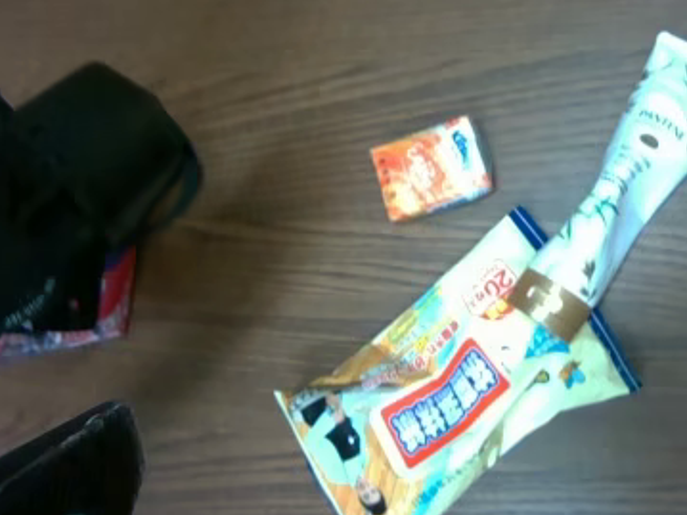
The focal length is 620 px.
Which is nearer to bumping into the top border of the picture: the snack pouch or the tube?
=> The tube
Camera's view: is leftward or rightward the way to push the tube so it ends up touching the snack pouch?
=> Leftward
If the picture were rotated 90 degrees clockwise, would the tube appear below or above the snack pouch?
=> Below
